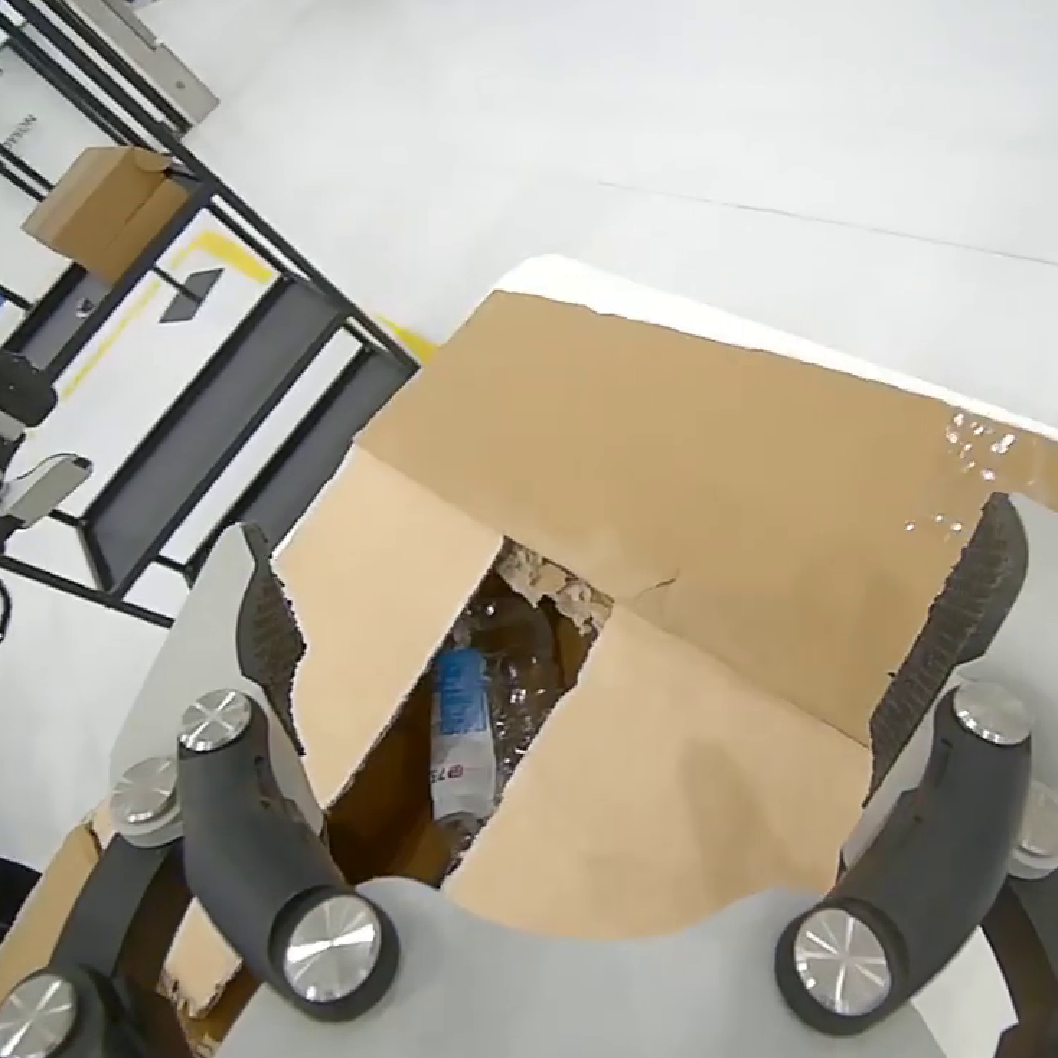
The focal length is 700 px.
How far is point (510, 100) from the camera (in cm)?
222.2
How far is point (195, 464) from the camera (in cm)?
132.6
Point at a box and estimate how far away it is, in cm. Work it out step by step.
Position in the image: (114, 199)
Endpoints: (66, 257), (155, 152)
Size in pixels = √((155 - 66)² + (257 - 152)²) = 138 px
Real size ≈ 21.4 cm
Depth = focal length · real size / size in pixels = 700 · 21.4 / 138 = 108.6 cm
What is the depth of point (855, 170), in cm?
137.1
